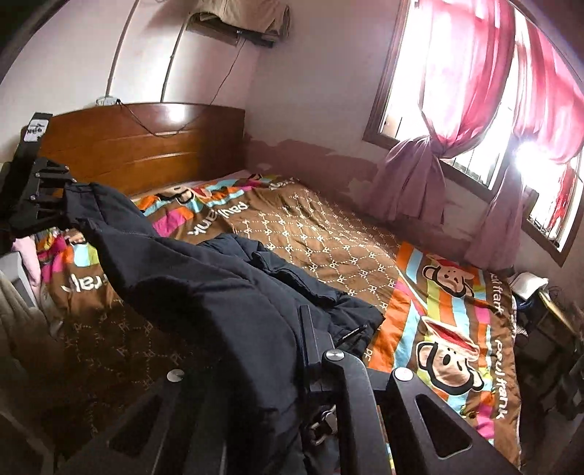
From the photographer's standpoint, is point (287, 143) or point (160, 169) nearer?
point (160, 169)

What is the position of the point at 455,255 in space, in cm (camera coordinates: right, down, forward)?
(104.1, 1.4, 111.9)

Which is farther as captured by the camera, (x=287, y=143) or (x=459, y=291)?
(x=287, y=143)

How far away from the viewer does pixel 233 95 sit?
4.073ft

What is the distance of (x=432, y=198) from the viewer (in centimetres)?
105.5

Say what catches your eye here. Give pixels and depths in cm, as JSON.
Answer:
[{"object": "quilt", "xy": [328, 234], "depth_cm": 91.5}]

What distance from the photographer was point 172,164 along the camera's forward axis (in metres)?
1.046

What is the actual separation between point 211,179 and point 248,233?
2.693 feet

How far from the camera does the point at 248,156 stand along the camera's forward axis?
1583mm

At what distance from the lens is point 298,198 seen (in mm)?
1127

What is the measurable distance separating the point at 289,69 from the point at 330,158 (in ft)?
2.388

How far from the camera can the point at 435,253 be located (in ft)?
3.844

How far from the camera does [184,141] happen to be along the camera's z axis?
1.048 m

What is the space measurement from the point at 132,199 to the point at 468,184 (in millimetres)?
1836

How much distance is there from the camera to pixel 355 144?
1.209 m

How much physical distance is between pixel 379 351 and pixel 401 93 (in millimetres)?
1346

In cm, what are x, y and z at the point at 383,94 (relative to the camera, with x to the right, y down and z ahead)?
(55.5, -93.6, 98.9)

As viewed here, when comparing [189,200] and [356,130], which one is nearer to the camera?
[189,200]
